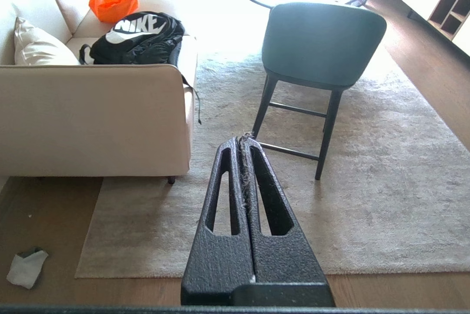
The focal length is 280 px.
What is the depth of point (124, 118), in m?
0.97
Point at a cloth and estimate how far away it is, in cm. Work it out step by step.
Pixel: (27, 267)
Edge pixels: (12, 260), (41, 272)
Size in the image = √((41 − 12)² + (272 − 260)²) = 31 px
Actual size ≈ 11.5 cm
Depth = focal length × actual size ÷ size in the image = 280 × 11.5 ÷ 31 = 103.9 cm
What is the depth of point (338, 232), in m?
1.22
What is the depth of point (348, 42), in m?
0.90
